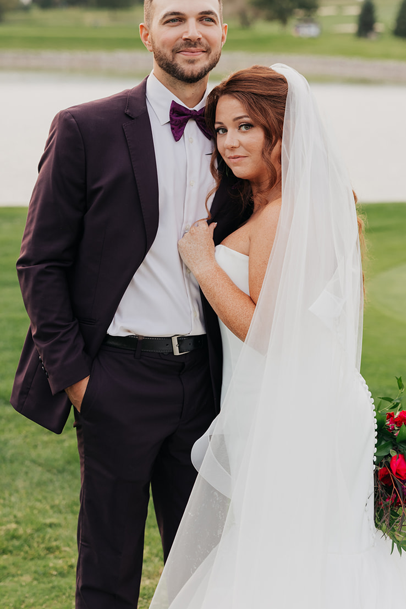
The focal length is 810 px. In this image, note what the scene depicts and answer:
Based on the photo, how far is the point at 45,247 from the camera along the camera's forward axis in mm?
2535

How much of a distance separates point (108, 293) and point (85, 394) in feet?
1.08

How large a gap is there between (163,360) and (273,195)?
2.06 feet

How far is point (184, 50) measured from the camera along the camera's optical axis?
2.54 meters

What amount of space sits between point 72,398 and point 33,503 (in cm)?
187

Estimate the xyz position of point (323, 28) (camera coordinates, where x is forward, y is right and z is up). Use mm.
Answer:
(58310, 8578, 19667)

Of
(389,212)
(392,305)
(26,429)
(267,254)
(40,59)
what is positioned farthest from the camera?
(40,59)

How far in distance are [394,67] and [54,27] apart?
26796 mm

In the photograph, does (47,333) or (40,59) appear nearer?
(47,333)

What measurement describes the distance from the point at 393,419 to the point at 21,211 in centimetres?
922

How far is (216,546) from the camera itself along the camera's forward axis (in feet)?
8.08

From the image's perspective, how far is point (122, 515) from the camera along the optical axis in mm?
2671

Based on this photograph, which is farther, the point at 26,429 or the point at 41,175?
the point at 26,429

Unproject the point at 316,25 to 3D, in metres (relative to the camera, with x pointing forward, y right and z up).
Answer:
(57.40, 7.98, 19.63)

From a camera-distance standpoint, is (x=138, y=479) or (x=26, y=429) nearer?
(x=138, y=479)

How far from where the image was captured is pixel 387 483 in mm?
2582

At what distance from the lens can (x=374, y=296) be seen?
745 centimetres

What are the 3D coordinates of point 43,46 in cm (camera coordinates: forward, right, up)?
(4992, -976, 1575)

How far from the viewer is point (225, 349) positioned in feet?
8.68

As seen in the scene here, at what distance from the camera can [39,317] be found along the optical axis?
8.33ft

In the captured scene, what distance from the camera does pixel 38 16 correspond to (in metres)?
63.2

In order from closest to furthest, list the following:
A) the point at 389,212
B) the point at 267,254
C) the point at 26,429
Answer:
1. the point at 267,254
2. the point at 26,429
3. the point at 389,212

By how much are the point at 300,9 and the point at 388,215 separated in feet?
169
